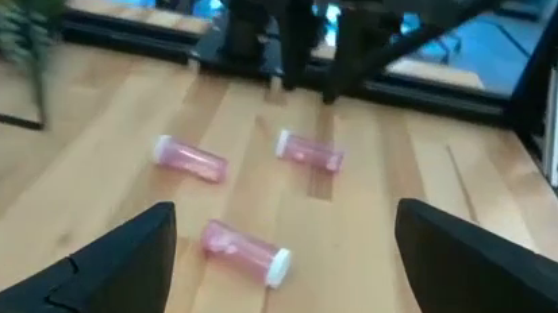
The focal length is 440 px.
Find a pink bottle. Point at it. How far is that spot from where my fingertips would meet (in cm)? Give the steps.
Where the fingertips would meet: at (287, 221), depth ≈ 11.0 cm
Pink bottle: at (251, 255), depth ≈ 30.0 cm
Forward = object depth − fingertip depth = 30.0 − 11.0 = 19.0 cm
Right of the fingertips ≈ -0.6 cm
Down from the fingertips ≈ 5.7 cm
Straight-line distance = √(forward² + right² + down²) = √(19.0² + (-0.6)² + 5.7²) = 19.8 cm
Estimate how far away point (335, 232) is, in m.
0.352
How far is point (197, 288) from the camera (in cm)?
29.0
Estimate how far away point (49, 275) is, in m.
0.068
